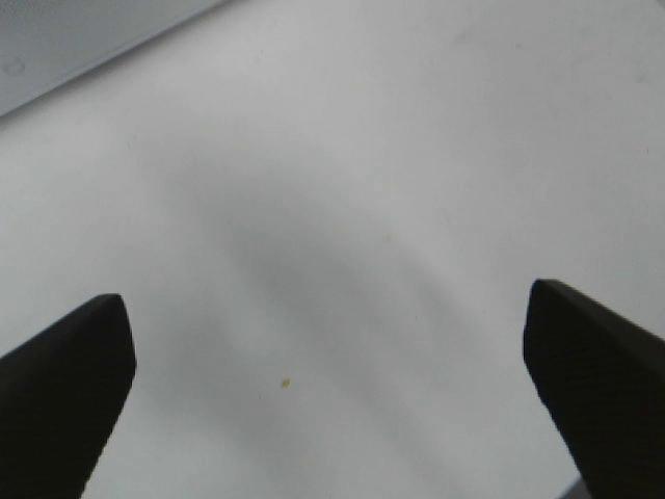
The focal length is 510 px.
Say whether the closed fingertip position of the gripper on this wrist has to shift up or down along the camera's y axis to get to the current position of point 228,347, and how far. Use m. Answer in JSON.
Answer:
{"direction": "down", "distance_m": 0.026}

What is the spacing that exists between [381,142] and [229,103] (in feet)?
0.28

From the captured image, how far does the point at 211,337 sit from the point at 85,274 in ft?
0.22

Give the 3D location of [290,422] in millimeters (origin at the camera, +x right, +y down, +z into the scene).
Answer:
(-19, 90, 238)

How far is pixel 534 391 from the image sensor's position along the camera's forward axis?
25.5 centimetres

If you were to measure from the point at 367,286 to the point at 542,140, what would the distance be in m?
0.13

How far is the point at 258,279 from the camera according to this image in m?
0.25

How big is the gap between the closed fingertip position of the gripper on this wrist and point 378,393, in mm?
136

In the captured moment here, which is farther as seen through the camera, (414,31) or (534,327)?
(414,31)

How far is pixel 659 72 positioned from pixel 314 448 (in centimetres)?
29.5

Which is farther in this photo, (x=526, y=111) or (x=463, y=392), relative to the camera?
(x=526, y=111)

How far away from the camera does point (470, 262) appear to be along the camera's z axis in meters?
0.27

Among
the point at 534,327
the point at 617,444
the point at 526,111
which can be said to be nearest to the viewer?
the point at 617,444

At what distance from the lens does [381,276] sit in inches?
10.26

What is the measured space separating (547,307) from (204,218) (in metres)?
0.18

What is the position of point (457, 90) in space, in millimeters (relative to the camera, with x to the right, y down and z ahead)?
(72, -77, 293)

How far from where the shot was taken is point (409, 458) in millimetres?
240

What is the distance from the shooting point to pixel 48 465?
0.09 m

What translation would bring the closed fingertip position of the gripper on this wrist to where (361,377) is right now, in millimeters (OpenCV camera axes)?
(15, 41, 126)

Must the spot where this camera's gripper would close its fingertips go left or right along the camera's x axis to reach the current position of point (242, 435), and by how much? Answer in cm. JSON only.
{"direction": "left", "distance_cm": 4.0}

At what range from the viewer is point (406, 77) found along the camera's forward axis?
0.29 m

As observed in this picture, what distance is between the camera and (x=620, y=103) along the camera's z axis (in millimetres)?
304

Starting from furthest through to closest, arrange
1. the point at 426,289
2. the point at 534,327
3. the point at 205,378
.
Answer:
the point at 426,289 → the point at 205,378 → the point at 534,327

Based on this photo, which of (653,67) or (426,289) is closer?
(426,289)

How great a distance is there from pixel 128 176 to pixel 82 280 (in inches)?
2.16

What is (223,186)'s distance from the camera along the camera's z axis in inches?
10.34

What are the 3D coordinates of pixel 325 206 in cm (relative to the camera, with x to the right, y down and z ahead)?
(-0.3, -1.1, 26.7)
